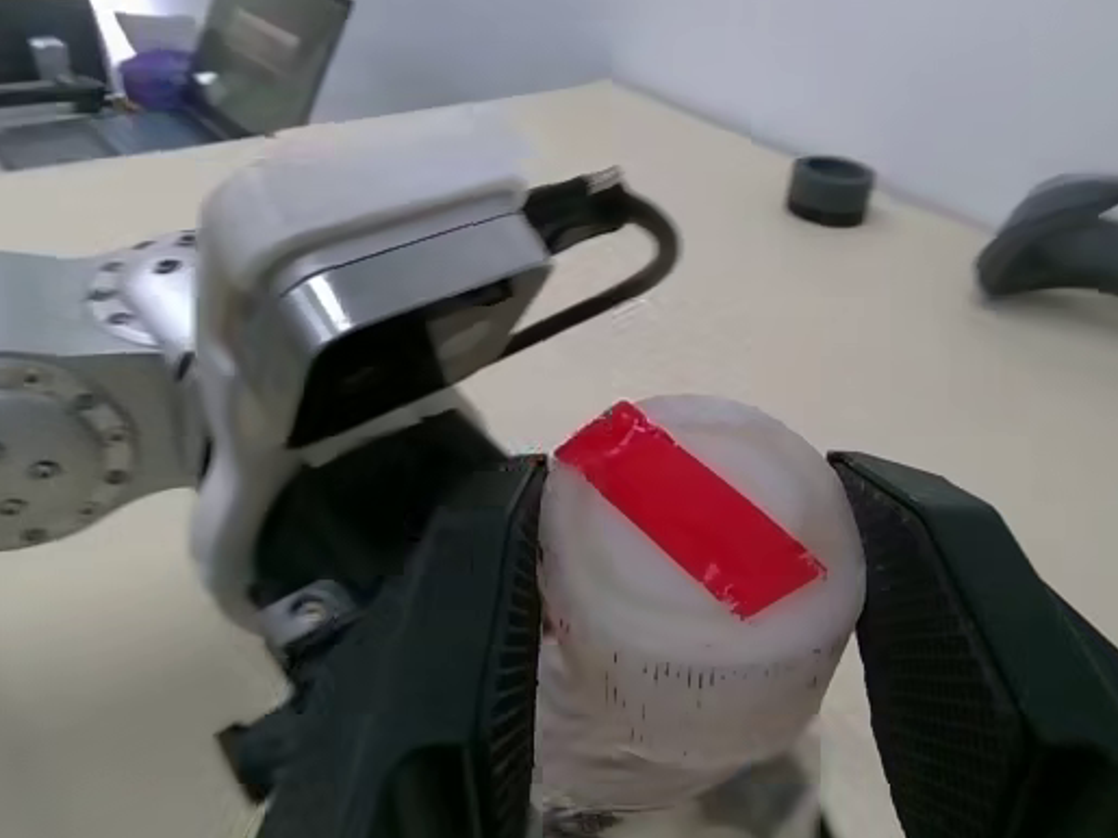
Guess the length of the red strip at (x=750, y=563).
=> 3.0 cm
